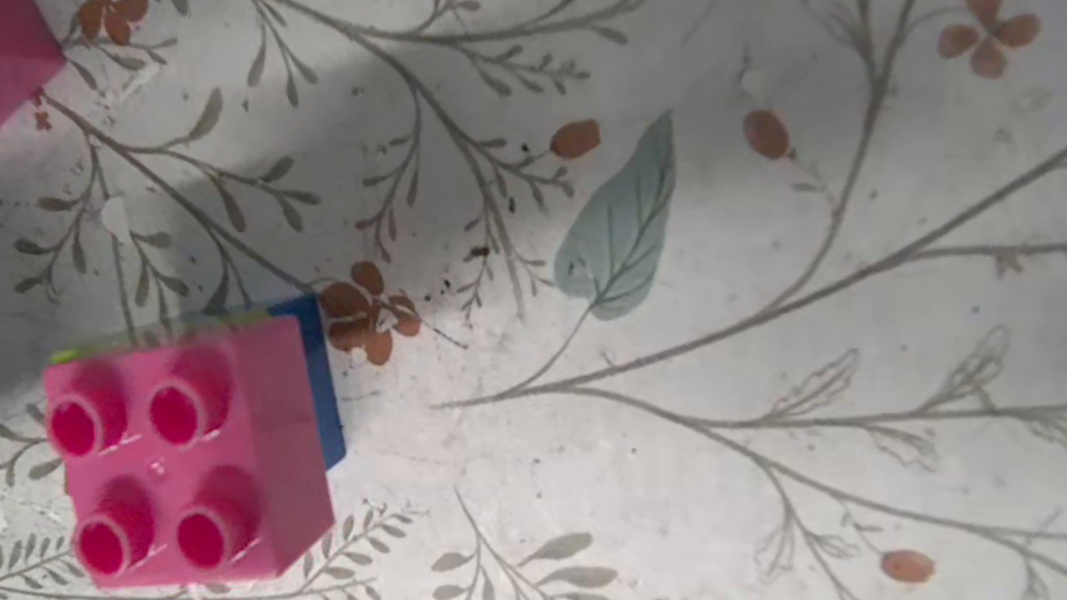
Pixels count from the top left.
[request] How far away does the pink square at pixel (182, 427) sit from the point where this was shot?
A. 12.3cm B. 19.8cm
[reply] A
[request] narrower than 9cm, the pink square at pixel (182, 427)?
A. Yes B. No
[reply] A
